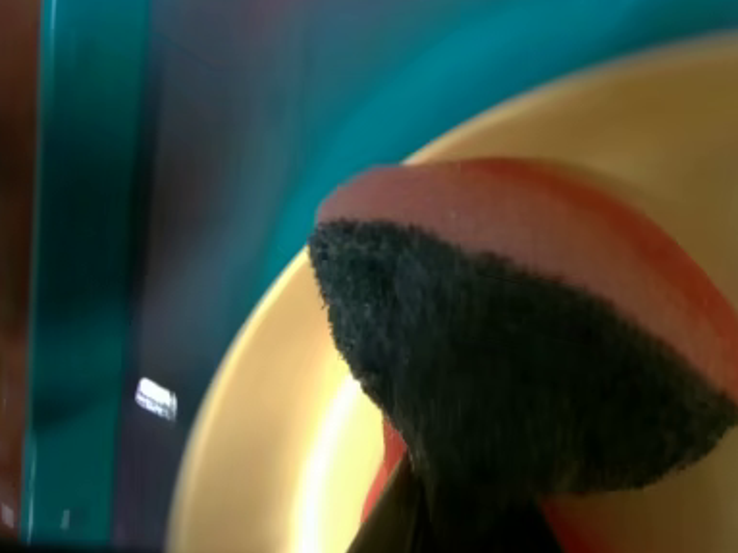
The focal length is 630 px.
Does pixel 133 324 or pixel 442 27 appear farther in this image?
pixel 133 324

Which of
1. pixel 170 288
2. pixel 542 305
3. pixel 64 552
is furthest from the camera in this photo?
pixel 170 288

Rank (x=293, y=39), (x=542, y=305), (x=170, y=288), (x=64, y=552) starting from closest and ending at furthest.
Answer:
1. (x=542, y=305)
2. (x=64, y=552)
3. (x=293, y=39)
4. (x=170, y=288)

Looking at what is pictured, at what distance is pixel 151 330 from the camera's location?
0.158 metres

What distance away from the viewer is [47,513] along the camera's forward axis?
0.169 m

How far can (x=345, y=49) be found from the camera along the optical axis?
0.390 ft

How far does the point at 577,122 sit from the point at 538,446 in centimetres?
4.2

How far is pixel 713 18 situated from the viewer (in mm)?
84

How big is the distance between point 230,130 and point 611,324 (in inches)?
3.80

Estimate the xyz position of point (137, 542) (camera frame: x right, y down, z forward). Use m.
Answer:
(-0.058, 0.067, 0.171)

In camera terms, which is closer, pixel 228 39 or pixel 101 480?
pixel 228 39

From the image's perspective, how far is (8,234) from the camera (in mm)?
187

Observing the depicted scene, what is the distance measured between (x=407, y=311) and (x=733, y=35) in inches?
2.49

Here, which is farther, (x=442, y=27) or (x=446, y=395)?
(x=442, y=27)

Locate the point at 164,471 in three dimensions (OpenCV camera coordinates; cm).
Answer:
(-4.9, 4.7, 16.2)

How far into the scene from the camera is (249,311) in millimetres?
141

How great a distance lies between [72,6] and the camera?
0.139 meters

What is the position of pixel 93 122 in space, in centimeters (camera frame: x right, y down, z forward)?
(-6.0, -3.5, 14.7)

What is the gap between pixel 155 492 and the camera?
0.165 meters

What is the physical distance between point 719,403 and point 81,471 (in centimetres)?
15.2

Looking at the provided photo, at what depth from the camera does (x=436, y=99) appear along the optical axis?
0.110 meters

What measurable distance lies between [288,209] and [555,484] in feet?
0.265
